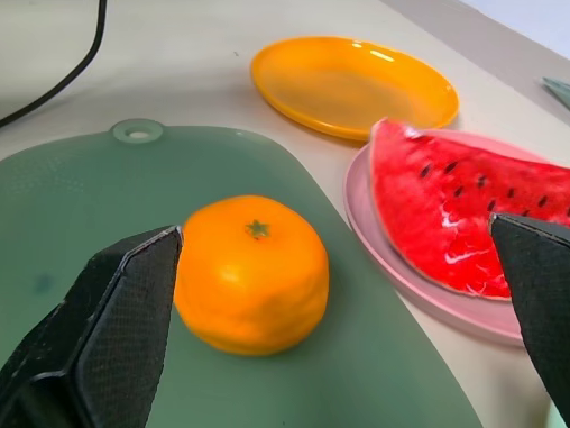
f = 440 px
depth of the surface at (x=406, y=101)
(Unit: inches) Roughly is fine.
17 inches.
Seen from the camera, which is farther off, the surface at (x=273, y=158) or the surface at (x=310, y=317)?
The surface at (x=273, y=158).
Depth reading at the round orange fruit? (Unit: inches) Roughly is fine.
7 inches.
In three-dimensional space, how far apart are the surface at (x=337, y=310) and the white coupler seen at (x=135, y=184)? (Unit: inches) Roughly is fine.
Can't see any white coupler.
